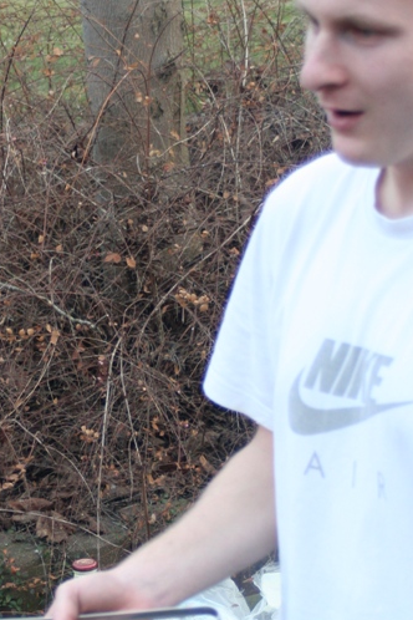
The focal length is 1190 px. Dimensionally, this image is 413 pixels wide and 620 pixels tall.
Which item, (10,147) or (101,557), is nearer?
(101,557)

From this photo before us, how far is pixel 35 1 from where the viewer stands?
5334 mm

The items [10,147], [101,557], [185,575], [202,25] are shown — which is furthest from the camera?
[202,25]

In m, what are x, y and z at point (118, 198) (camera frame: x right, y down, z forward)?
(-0.35, -0.43, 4.71)

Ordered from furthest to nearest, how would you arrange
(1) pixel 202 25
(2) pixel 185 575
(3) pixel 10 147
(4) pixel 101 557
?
1. (1) pixel 202 25
2. (3) pixel 10 147
3. (4) pixel 101 557
4. (2) pixel 185 575

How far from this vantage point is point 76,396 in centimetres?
431

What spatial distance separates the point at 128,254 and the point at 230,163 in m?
0.57

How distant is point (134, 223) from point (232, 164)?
18.4 inches

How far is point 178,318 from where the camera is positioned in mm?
4671

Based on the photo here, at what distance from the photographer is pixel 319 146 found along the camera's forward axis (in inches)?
198

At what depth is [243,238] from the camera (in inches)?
182

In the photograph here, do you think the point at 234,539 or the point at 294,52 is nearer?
the point at 234,539

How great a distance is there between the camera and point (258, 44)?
5.32 m

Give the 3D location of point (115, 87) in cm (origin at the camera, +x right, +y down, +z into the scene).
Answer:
(-36, -86, 474)

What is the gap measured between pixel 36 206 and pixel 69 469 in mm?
1059

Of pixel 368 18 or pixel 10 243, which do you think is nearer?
pixel 368 18

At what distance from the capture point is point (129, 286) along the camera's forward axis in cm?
466

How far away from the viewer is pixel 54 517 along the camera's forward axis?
153 inches

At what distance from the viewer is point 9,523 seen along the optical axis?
402 cm

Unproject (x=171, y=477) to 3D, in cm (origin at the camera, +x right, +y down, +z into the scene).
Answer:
(-13, 60, 421)

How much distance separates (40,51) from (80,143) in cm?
57

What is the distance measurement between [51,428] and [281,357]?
2731 millimetres

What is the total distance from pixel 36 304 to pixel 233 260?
773 millimetres
